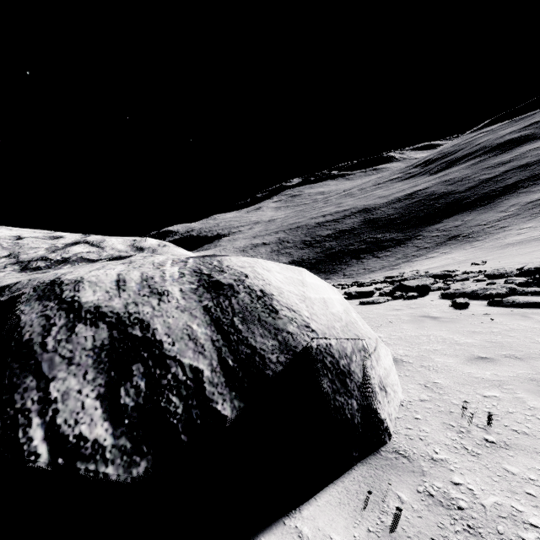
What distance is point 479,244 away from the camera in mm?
38969

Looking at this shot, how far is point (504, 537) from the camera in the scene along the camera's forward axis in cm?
177

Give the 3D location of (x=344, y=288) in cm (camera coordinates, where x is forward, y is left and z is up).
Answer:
(1752, -484, -123)

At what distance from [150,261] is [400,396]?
3536 mm

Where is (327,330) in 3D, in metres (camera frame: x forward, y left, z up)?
(2.99, -0.64, -0.67)

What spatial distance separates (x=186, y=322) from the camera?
2482 millimetres

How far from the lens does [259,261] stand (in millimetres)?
3637

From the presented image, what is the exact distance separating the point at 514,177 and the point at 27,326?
89.6 metres

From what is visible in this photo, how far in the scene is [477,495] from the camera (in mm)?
2059

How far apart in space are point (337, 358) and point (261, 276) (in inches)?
50.2

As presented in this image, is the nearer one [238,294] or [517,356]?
[238,294]

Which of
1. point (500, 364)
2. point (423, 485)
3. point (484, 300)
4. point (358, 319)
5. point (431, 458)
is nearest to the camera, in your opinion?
point (423, 485)

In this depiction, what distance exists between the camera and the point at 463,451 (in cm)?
248

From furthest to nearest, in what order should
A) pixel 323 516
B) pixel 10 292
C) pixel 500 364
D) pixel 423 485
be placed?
1. pixel 500 364
2. pixel 10 292
3. pixel 423 485
4. pixel 323 516

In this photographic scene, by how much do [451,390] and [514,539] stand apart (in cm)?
188

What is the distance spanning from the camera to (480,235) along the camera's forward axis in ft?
143

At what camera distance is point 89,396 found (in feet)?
6.38

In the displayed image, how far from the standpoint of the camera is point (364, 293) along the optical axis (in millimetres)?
11758

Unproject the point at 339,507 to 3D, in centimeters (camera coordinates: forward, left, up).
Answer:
(212, -55, -186)

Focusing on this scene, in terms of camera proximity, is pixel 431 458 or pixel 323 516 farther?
pixel 431 458

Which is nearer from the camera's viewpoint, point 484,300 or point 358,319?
point 358,319

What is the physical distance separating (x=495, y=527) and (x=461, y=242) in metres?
53.5

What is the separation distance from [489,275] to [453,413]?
12.2 meters
